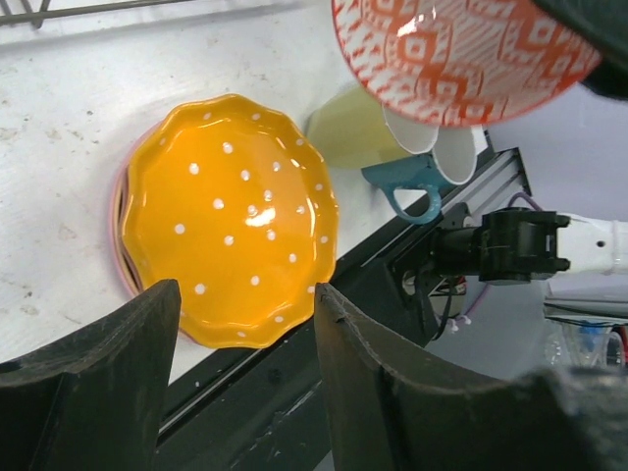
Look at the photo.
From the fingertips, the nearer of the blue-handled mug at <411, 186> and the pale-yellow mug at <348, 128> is the pale-yellow mug.
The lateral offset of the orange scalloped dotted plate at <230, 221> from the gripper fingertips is 2 centimetres to the left.
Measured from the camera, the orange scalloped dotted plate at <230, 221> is 34 centimetres away.
